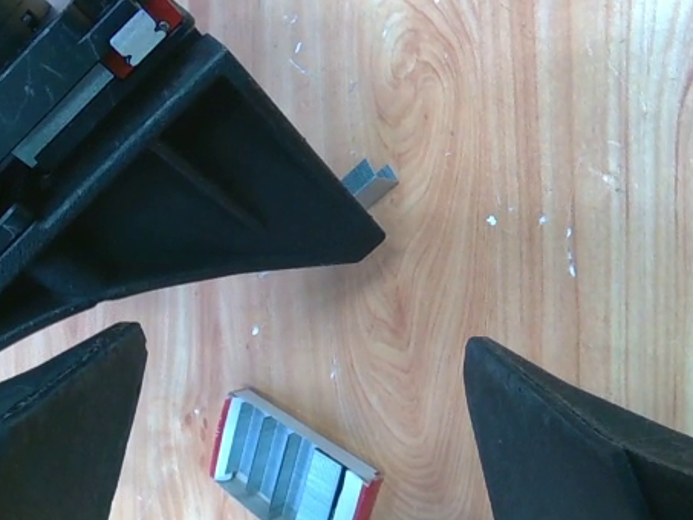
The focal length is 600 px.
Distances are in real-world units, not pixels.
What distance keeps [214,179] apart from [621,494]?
0.347 feet

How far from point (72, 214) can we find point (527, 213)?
116 mm

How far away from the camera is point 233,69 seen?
0.121m

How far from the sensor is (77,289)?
0.134m

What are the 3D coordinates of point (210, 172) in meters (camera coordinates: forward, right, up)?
(0.142, -0.033, 0.021)

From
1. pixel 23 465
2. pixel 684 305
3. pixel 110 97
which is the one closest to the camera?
pixel 23 465

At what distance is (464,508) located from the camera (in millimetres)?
178

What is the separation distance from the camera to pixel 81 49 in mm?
108

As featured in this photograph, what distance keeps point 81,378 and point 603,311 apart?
0.408ft

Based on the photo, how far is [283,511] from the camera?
21.0cm

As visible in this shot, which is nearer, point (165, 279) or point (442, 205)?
point (165, 279)

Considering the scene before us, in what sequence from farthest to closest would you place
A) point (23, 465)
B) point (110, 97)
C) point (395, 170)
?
1. point (395, 170)
2. point (110, 97)
3. point (23, 465)

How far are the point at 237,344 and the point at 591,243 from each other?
0.137 meters

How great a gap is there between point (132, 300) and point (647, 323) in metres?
0.220

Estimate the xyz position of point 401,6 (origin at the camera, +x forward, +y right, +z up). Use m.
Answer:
(0.193, 0.017, 0.081)

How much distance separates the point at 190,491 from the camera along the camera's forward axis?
25.3cm

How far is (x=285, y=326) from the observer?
8.70 inches

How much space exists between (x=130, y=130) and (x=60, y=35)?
0.022m

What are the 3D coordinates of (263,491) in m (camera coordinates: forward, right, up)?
(0.217, -0.031, -0.085)

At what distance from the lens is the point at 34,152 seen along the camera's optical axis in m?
0.119

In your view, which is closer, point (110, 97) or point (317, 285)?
point (110, 97)

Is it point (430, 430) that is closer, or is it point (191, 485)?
point (430, 430)

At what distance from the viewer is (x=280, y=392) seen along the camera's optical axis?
0.222 metres
